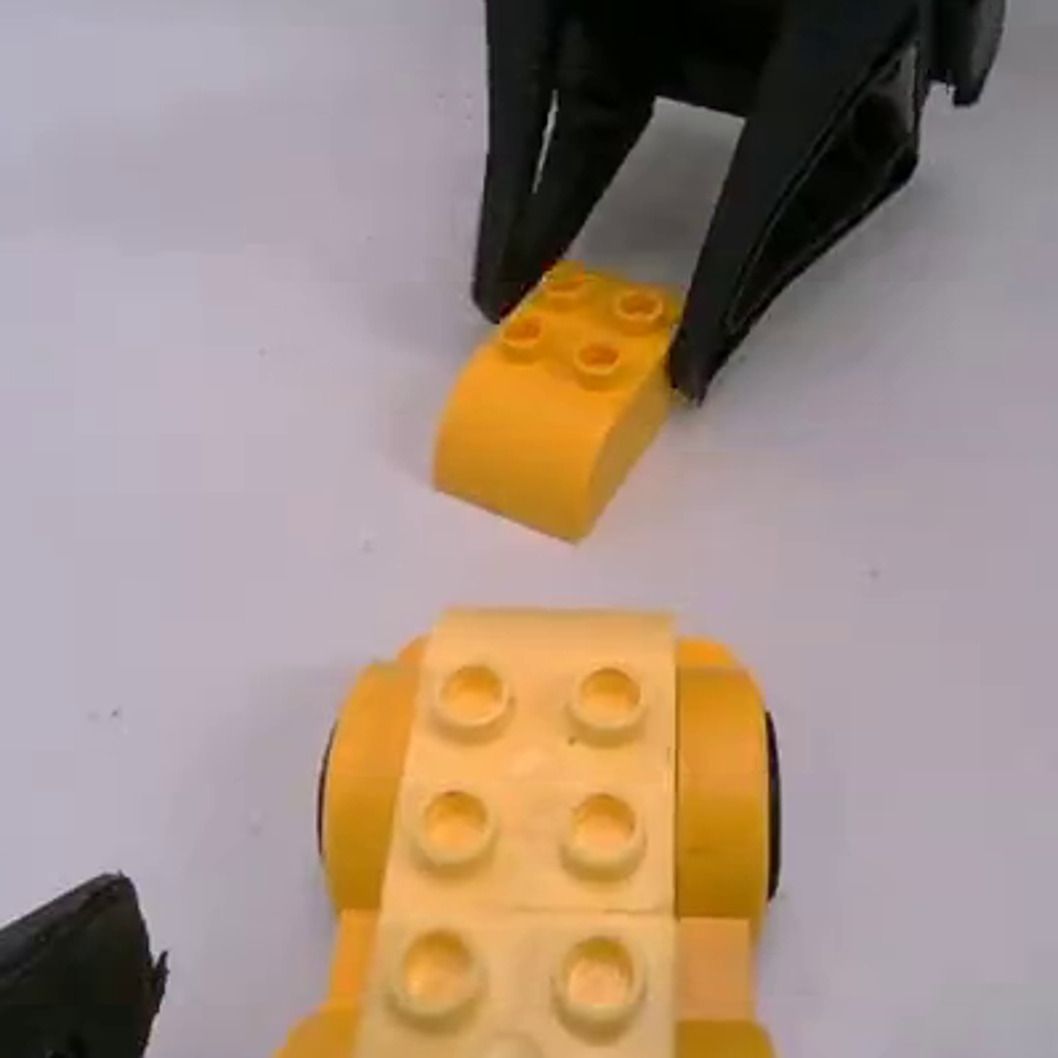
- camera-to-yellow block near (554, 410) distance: 0.186 m.
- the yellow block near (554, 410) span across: 0.037 m.
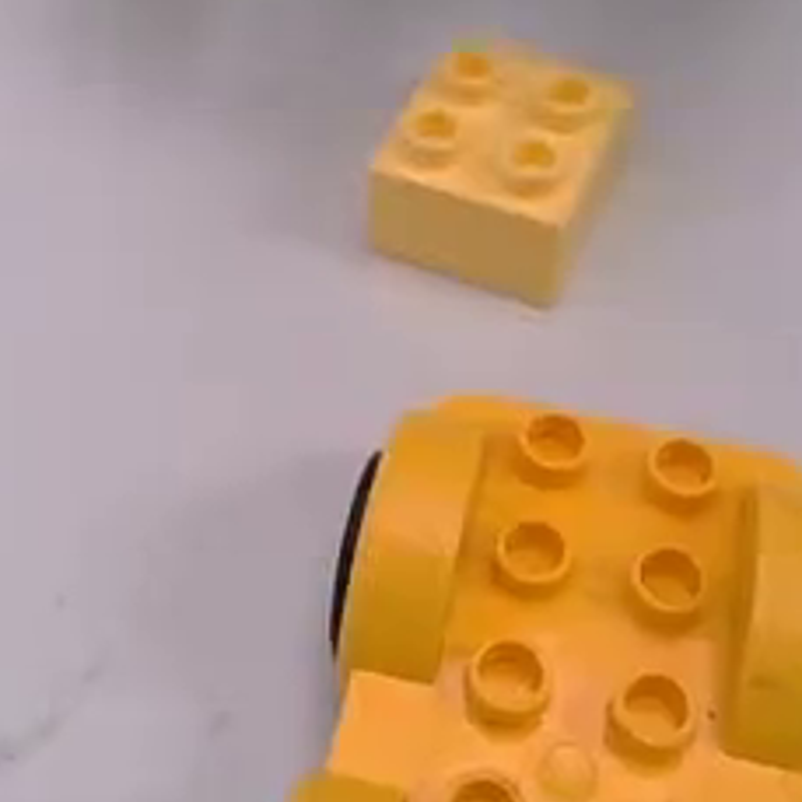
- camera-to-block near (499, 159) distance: 0.214 m.
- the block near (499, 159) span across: 0.035 m.
